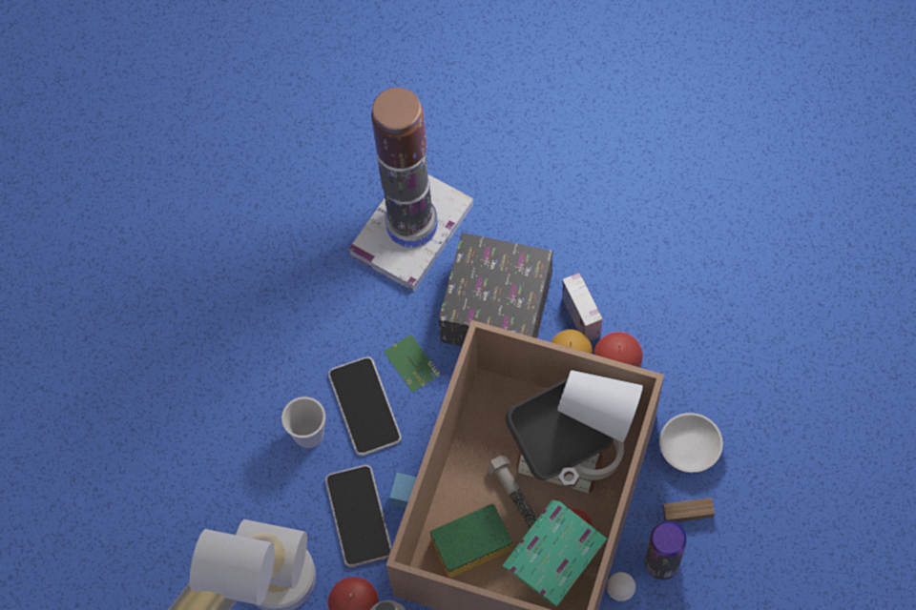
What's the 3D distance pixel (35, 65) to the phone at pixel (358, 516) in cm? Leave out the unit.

101

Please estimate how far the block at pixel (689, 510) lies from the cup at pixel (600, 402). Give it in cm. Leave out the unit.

25

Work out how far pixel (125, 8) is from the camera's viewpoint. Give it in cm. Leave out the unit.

320

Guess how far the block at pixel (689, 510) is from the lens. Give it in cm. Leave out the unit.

277

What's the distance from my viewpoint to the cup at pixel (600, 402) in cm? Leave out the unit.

265

